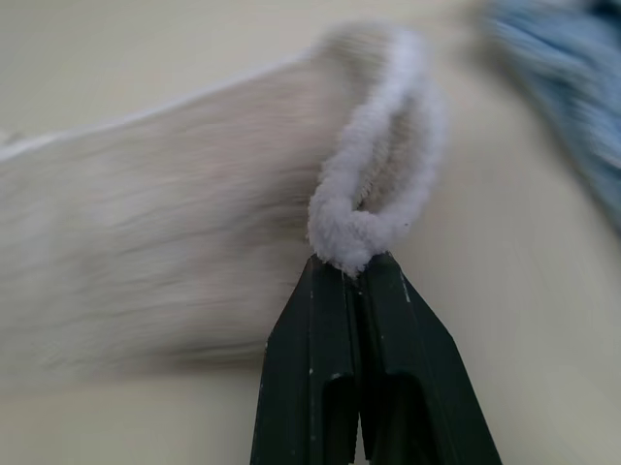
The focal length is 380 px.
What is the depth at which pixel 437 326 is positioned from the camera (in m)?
0.07

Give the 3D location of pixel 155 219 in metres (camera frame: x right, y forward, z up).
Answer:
(-0.047, 0.121, 0.004)

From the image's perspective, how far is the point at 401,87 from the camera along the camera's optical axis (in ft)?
0.34

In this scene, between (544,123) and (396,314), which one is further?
(544,123)

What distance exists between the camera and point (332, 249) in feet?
0.25

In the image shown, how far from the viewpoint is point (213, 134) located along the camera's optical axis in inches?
5.07

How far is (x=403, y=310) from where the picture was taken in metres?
0.07

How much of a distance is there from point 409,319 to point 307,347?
0.060 feet

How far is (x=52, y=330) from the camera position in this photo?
0.390ft

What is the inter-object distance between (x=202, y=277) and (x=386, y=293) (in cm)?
5.9

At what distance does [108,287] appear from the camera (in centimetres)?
11.9

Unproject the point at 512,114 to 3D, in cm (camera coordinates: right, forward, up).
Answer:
(6.3, 11.5, 3.5)

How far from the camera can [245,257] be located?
0.351ft

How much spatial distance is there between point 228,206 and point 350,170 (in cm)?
4.3

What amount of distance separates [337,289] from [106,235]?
91mm

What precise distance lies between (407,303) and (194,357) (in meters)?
0.06

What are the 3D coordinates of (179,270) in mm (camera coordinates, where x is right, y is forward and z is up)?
(-37, 112, -11)

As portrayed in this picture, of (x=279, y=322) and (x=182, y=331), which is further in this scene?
(x=182, y=331)

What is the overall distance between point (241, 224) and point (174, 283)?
2.6 cm

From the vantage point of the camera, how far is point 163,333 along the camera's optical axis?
0.10m

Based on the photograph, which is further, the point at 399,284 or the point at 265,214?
the point at 265,214
